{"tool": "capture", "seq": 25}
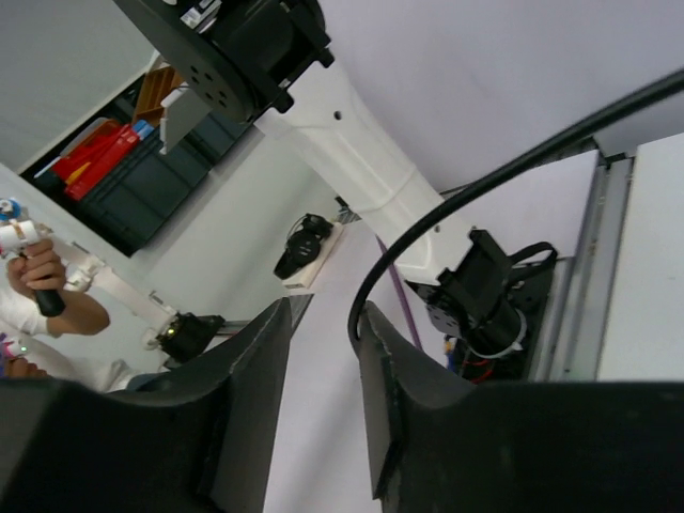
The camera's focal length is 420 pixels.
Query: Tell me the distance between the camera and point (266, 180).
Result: From the viewpoint of this photo, point (266, 180) is 249.8 cm away.
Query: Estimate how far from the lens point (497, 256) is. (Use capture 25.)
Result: The image puts point (497, 256) at a depth of 37.3 cm.
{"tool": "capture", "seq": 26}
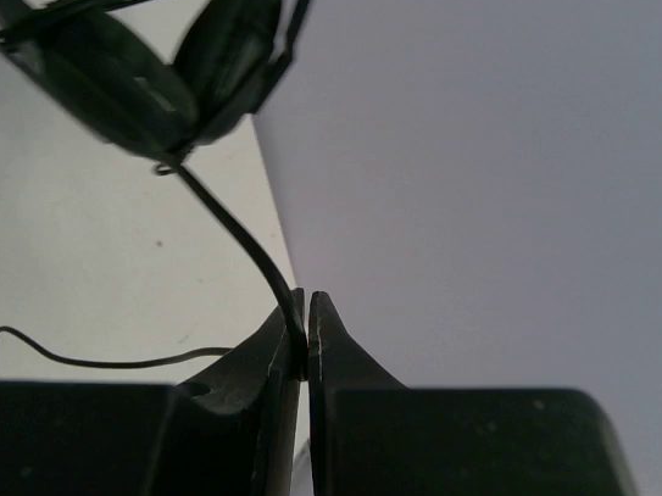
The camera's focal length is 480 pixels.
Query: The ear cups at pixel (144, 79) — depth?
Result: The z-distance from the camera to the ear cups at pixel (144, 79) is 22.9 cm.
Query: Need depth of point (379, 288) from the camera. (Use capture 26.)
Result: Seen from the camera, point (379, 288) lies at a depth of 68.5 cm.
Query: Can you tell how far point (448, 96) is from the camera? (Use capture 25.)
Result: The depth of point (448, 96) is 60.9 cm.
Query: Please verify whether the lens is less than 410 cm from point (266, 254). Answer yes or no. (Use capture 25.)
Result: Yes.
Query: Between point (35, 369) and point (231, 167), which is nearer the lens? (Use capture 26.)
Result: In the comparison between point (231, 167) and point (35, 369), the closer to the camera is point (35, 369).
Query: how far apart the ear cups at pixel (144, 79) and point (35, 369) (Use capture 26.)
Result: Between the ear cups at pixel (144, 79) and point (35, 369), the distance is 29.0 cm.
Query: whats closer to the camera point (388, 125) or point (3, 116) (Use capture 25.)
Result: Out of point (388, 125) and point (3, 116), closest to the camera is point (388, 125).
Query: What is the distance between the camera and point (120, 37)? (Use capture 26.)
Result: Point (120, 37) lies at roughly 22.1 cm from the camera.
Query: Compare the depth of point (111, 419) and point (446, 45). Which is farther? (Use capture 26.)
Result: Ranking point (111, 419) and point (446, 45) by depth, the farther comes out as point (446, 45).
